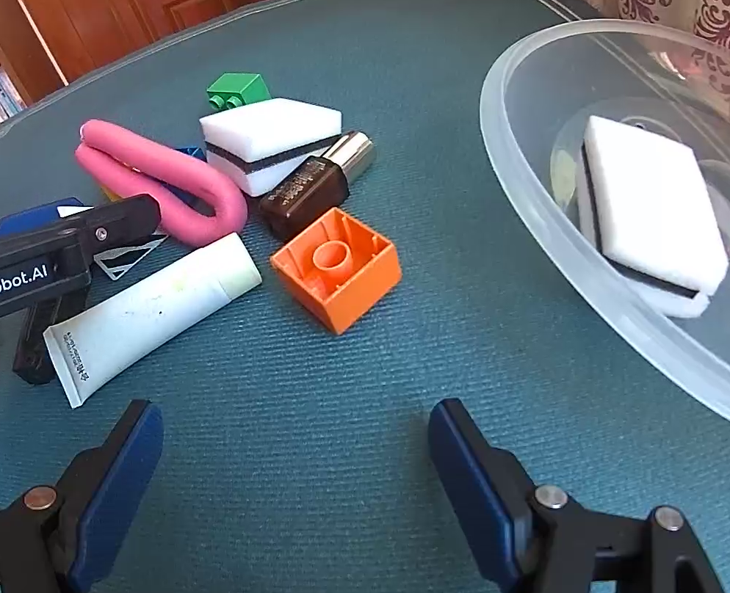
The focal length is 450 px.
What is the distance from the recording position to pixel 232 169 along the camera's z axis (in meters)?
0.188

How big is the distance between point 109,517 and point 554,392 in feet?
0.408

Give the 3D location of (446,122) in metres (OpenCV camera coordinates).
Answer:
(0.045, -0.089, 0.221)

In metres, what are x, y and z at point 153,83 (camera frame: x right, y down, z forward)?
(-0.201, -0.211, 0.371)

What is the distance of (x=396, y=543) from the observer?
0.373ft

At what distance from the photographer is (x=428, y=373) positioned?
0.471 feet

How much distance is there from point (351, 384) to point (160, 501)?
0.253ft

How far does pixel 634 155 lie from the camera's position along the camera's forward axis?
128 millimetres

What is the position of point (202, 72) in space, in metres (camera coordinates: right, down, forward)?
(-0.140, -0.203, 0.351)

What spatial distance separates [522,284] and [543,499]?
92mm

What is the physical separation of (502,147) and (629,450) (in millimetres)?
102

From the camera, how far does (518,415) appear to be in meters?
0.129

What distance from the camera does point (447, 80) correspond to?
0.248 m

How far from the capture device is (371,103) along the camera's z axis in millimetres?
247

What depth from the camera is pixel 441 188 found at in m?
0.192

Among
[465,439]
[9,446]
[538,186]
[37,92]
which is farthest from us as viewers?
[37,92]

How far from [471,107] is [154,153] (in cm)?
16.4

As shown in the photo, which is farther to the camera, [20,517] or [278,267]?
[278,267]

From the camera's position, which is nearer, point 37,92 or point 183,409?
point 183,409

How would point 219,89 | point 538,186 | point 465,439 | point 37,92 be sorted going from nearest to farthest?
point 465,439 < point 538,186 < point 219,89 < point 37,92

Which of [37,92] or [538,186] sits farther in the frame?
[37,92]

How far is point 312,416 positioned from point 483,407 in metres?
0.054

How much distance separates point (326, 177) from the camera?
18.5 cm
